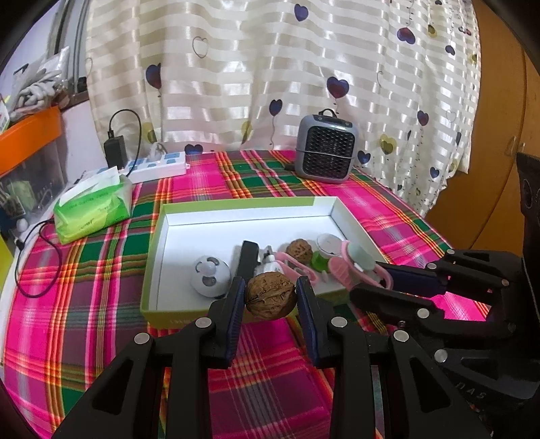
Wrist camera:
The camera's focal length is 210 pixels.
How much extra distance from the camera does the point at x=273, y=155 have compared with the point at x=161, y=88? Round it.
The point at x=273, y=155 sits 19 centimeters further back.
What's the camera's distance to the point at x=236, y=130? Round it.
46 centimeters.
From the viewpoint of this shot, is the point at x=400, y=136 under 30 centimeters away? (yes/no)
no
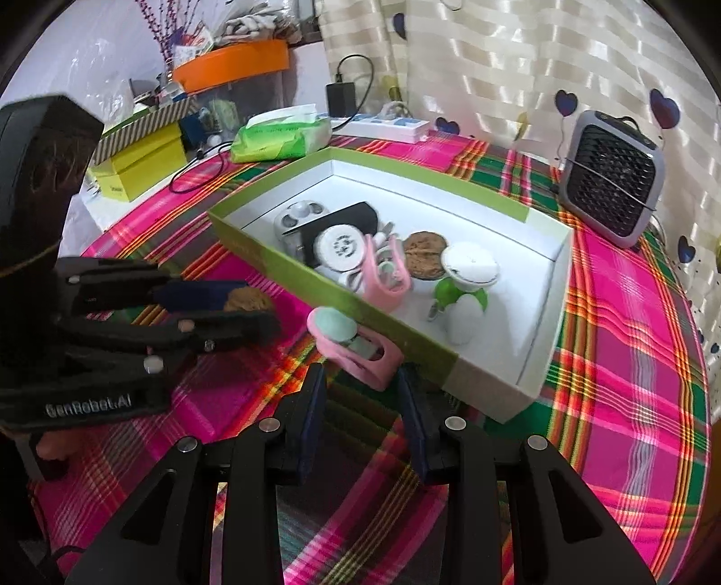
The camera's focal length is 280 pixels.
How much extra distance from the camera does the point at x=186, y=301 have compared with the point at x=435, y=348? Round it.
The point at x=186, y=301 sits 2 centimeters further back.
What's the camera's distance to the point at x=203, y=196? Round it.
29 centimeters.
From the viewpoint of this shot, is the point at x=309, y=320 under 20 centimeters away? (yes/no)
yes
